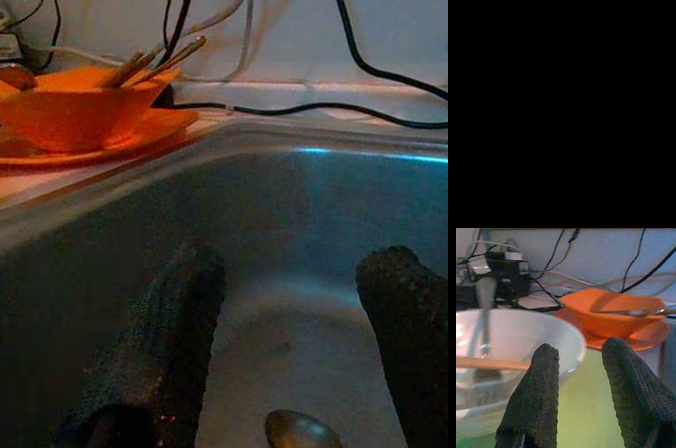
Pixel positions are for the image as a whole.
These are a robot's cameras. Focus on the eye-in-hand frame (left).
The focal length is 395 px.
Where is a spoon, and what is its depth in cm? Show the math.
Position in the image: (303, 441)
Edges: (267, 439), (339, 439)
Apparent size = 339 − 267 = 72 px
Actual size ≈ 5.3 cm
Distance from the camera = focal length × actual size ÷ apparent size = 395 × 5.3 ÷ 72 = 29.1 cm
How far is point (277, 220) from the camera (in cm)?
37.4
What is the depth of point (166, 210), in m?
0.315
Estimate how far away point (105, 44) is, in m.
0.554
